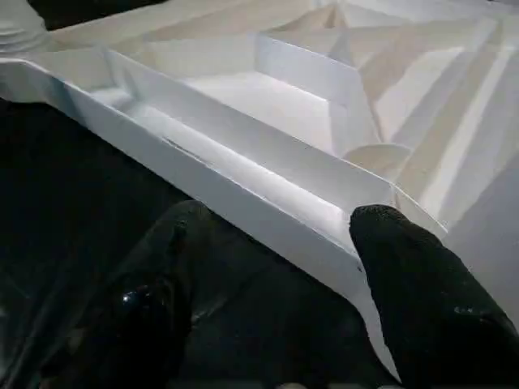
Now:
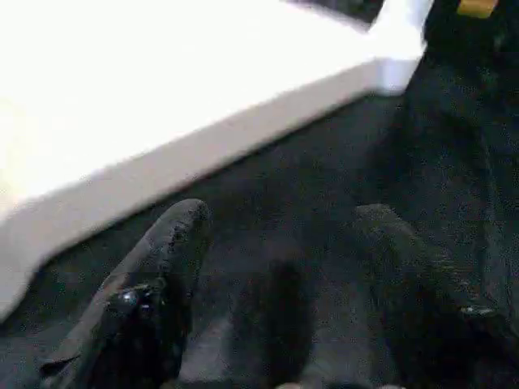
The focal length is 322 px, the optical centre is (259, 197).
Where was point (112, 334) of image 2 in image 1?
on the gripper
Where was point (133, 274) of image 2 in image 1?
on the gripper
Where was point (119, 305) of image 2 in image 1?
on the gripper
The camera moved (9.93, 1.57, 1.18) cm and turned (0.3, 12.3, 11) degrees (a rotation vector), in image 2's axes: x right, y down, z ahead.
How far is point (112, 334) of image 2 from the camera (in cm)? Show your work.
Match in image 1: it moves with the camera, so can't triangulate
Depth by eye ~ 5.7 cm
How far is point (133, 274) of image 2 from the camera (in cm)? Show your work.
Match in image 1: it moves with the camera, so can't triangulate
Depth by eye ~ 6.7 cm
